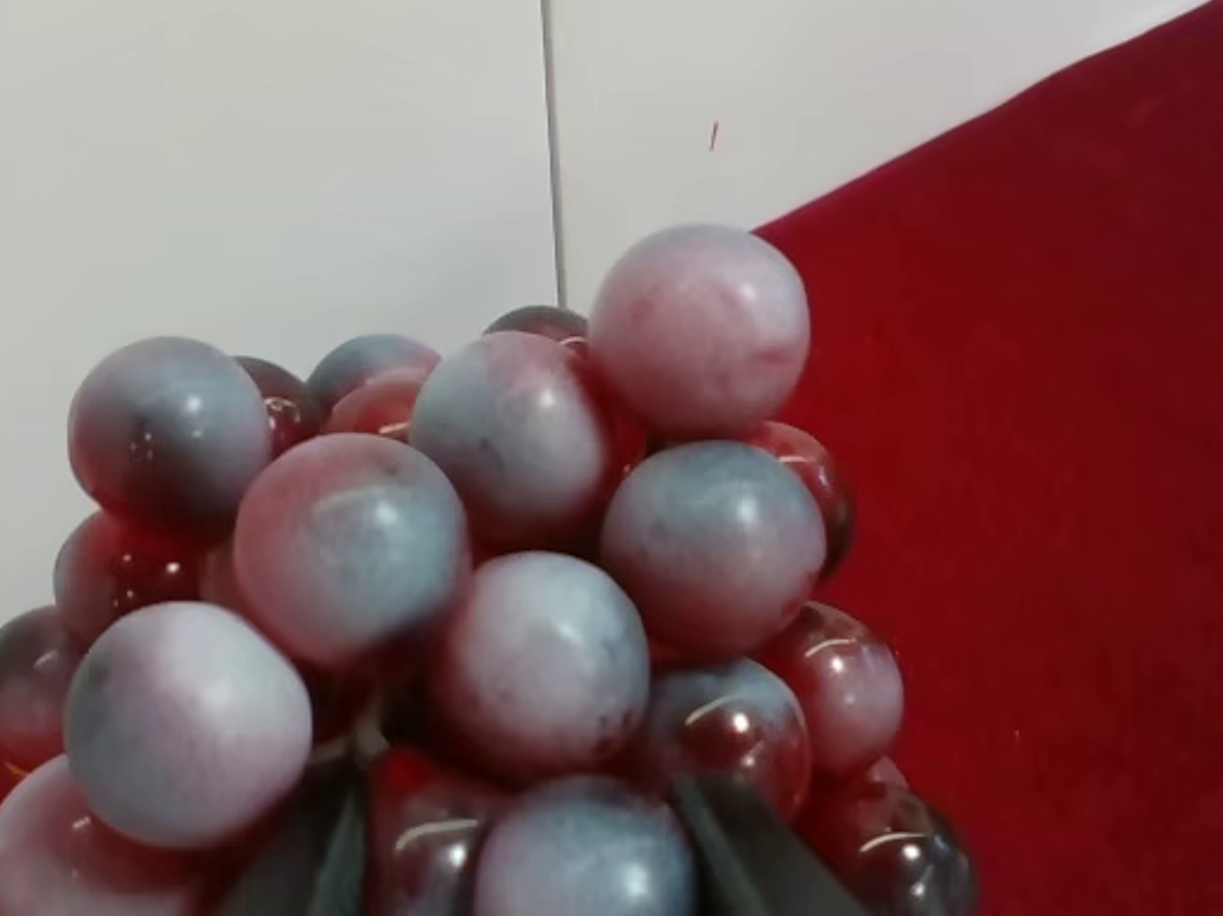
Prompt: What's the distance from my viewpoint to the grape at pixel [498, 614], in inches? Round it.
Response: The grape at pixel [498, 614] sits about 4 inches away.

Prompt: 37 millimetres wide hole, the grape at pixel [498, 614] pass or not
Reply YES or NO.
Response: YES

